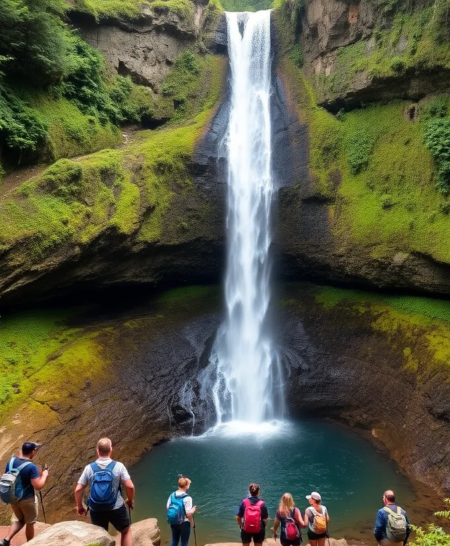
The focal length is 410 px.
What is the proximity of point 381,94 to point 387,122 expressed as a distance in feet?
4.69

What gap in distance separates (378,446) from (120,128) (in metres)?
17.9

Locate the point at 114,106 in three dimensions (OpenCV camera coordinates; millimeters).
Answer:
(-5290, -8063, 20019)

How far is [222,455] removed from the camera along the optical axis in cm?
1400

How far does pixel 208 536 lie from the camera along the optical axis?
10043 mm

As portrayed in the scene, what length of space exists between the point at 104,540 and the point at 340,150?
59.3ft

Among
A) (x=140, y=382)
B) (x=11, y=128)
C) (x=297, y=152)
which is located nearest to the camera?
(x=11, y=128)

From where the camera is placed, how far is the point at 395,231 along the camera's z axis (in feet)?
53.4

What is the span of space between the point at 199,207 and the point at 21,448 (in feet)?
47.3

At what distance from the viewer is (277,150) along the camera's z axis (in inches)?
812

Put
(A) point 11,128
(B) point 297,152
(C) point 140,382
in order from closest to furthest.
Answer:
(A) point 11,128 → (C) point 140,382 → (B) point 297,152

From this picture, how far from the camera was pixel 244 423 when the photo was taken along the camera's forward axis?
16.8m

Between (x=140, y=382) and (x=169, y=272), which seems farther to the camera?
(x=169, y=272)

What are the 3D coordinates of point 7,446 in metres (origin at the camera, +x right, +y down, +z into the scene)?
(-5.87, 4.68, 12.02)

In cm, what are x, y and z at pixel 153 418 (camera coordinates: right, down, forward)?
(-258, 533, 1584)

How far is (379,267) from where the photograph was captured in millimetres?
16804

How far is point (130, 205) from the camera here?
17.0 metres

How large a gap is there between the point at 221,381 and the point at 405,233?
984cm

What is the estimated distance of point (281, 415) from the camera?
17.2 meters

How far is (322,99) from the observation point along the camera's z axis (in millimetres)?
20488

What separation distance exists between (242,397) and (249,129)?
13.4m

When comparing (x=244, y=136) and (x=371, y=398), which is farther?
(x=244, y=136)
